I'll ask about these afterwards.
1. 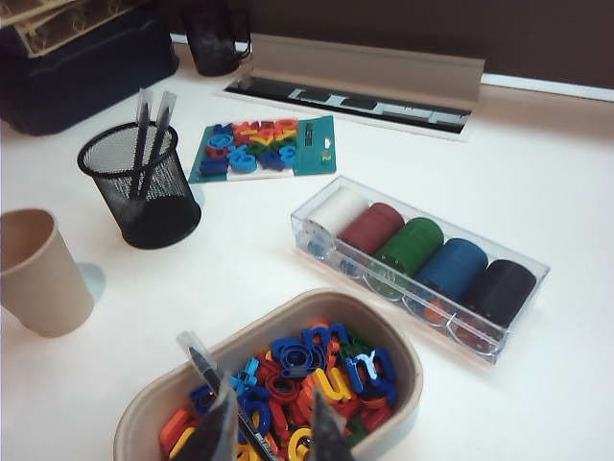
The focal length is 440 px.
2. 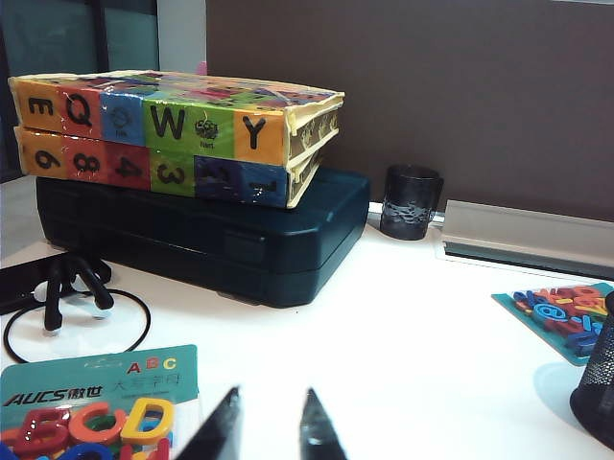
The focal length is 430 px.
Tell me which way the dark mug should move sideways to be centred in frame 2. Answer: Left.
